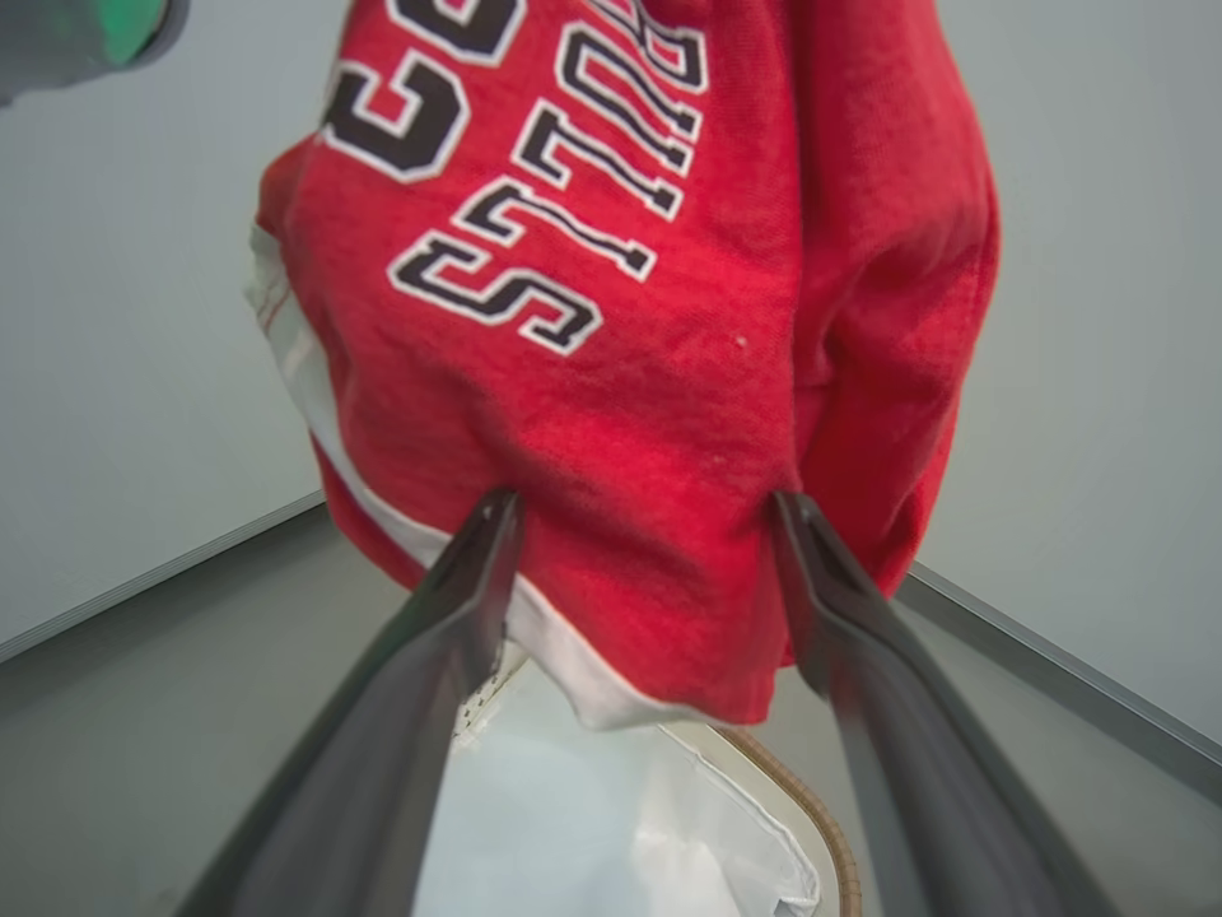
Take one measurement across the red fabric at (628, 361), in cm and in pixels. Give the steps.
Real size ≈ 10.6 cm
Opposite edges: (330, 361), (968, 361)
Apparent size = 968 - 330 = 638 px
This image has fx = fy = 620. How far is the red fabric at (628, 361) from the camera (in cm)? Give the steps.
Distance = focal length * real size / apparent size = 620 * 10.6 / 638 = 10.3 cm
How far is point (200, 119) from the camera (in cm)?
38.7
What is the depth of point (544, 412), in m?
0.099
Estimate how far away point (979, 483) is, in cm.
57.5
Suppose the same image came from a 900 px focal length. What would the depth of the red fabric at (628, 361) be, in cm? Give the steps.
Distance = focal length * real size / apparent size = 900 * 10.6 / 638 = 15.0 cm
